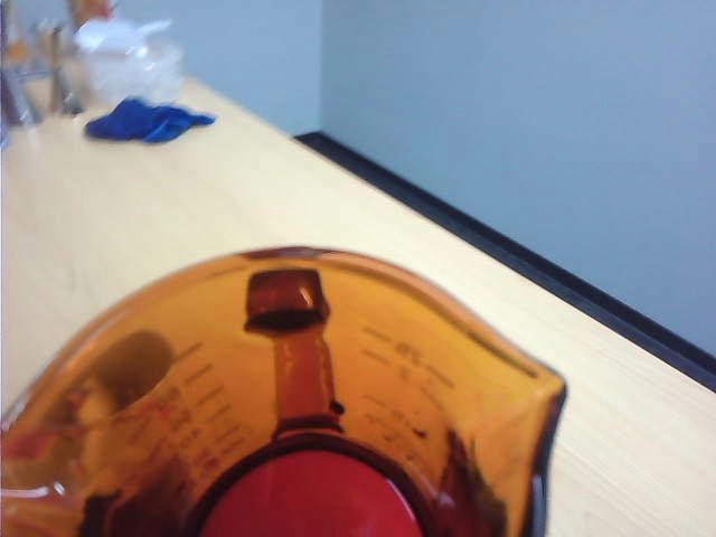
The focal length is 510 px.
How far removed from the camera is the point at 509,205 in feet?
6.06

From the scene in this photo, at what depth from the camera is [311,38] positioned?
224.6 centimetres

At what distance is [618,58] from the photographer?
1374mm

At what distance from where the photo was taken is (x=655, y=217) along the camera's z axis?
1.47 metres

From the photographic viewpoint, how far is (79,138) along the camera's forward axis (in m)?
0.73

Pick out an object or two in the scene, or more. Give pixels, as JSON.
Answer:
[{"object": "amber cup", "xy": [280, 403]}]

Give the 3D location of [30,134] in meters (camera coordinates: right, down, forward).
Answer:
(-0.472, -0.187, 0.722)

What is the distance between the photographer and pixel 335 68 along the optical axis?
7.533 ft

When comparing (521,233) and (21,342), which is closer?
(21,342)

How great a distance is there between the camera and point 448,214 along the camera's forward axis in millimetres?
2102

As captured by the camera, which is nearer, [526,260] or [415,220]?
[415,220]

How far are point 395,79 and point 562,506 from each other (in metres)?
1.92

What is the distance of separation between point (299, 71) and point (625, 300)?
164.2cm

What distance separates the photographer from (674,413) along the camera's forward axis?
429 mm

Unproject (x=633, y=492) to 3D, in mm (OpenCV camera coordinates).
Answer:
(193, 162, 366)

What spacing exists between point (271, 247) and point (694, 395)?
429 mm

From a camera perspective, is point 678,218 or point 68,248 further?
point 678,218

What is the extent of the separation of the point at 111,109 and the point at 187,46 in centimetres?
125.0
